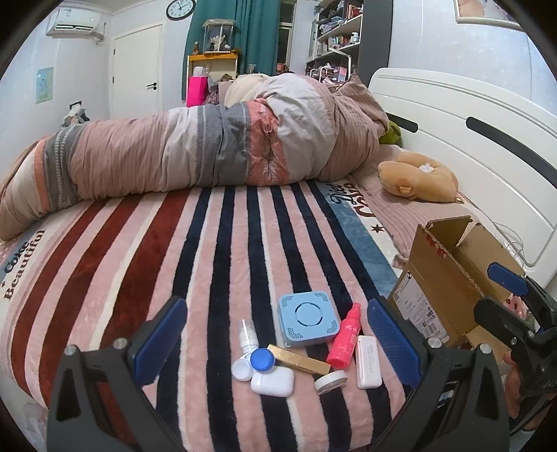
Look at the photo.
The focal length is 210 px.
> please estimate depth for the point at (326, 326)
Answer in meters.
0.272 meters
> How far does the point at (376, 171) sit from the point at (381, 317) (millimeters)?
690 millimeters
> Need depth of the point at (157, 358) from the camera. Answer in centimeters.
6.8 centimeters
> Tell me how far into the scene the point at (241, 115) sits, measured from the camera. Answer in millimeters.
533 millimeters
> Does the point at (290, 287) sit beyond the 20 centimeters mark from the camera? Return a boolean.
true
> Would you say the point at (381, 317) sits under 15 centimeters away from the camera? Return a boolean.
true
